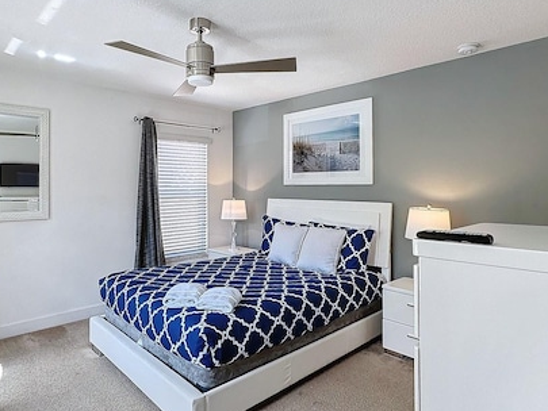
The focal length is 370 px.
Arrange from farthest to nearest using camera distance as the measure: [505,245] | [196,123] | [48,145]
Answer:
1. [196,123]
2. [48,145]
3. [505,245]

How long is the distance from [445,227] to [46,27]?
3.33m

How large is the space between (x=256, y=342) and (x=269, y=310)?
0.80 feet

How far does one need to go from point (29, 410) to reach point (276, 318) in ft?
5.49

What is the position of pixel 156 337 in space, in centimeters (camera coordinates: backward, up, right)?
(-239, -85, -77)

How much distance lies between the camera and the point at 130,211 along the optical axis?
422 centimetres

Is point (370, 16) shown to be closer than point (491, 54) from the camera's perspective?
Yes

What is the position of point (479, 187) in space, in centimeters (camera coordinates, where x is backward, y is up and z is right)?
(-323, 17, 172)

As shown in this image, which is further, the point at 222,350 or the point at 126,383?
the point at 126,383

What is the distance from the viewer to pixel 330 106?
4.19 m

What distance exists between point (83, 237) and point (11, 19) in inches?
89.9

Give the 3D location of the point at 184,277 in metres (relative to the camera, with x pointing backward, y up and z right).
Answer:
(-3.18, -0.62, -0.79)

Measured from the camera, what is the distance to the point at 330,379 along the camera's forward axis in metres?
2.83

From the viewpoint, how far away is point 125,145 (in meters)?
4.09

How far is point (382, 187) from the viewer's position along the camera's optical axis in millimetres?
3881

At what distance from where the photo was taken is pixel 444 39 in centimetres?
281

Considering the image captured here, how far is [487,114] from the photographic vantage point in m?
3.15

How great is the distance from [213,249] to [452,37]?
3.57 metres

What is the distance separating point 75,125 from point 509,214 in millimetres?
4127

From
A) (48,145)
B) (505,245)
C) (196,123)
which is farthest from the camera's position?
(196,123)

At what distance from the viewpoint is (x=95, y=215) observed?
3918mm

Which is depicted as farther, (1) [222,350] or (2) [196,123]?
(2) [196,123]

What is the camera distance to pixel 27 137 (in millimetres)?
3360
